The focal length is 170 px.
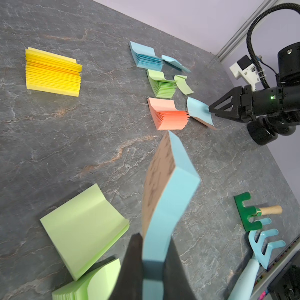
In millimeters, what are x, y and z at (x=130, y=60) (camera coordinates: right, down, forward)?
(-48, -214, 425)

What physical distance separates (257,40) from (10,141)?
0.881m

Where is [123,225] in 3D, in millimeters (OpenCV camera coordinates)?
(-34, 91, 218)

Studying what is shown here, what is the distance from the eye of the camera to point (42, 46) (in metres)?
0.303

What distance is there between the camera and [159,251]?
0.072 m

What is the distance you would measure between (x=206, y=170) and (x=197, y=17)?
543 mm

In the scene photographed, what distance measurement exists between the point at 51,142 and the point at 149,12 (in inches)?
20.74

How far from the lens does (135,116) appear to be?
34.7cm

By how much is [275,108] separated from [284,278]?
0.332 m

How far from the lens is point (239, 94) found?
387 millimetres

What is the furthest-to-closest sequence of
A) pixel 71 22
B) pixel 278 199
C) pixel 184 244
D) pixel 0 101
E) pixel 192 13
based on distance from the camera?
pixel 192 13, pixel 278 199, pixel 71 22, pixel 184 244, pixel 0 101

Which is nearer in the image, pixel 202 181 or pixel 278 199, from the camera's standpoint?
pixel 202 181

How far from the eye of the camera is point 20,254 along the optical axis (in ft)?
0.584

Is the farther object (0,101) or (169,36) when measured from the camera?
(169,36)

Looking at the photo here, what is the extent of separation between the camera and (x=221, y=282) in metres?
0.290

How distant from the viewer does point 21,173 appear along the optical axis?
0.682 feet

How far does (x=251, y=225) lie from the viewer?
14.30 inches
